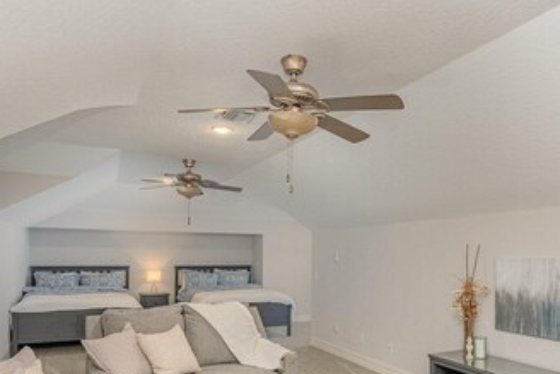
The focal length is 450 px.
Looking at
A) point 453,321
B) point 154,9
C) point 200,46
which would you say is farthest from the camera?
point 453,321

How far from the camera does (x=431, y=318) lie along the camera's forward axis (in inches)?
178

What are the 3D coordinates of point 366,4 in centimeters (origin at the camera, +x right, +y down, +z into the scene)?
(38, -76, 206)

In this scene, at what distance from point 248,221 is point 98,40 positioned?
6.08 m

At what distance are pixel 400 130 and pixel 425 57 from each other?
1.04 metres

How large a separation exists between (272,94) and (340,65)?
0.73 m

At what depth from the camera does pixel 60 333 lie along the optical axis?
20.0ft

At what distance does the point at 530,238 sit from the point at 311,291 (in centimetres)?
409

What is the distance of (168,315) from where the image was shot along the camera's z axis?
375 centimetres

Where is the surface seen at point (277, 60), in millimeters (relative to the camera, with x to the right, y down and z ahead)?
(-3, -675, 2653)

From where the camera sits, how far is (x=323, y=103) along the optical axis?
2.25 metres

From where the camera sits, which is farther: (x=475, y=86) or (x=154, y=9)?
(x=475, y=86)

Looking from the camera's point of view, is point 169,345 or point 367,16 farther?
point 169,345

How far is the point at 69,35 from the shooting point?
1.93m

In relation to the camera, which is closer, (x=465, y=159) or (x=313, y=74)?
(x=313, y=74)

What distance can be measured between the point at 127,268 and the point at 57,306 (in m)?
2.02

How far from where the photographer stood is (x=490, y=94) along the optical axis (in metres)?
2.76

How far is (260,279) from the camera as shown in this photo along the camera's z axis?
26.6ft

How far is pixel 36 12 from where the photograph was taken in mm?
1660

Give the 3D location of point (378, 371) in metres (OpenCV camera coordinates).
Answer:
(1.18, 2.22, 5.12)

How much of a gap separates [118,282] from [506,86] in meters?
6.94

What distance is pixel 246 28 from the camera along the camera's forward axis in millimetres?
2319

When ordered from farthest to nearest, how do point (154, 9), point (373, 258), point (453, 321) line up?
point (373, 258) → point (453, 321) → point (154, 9)
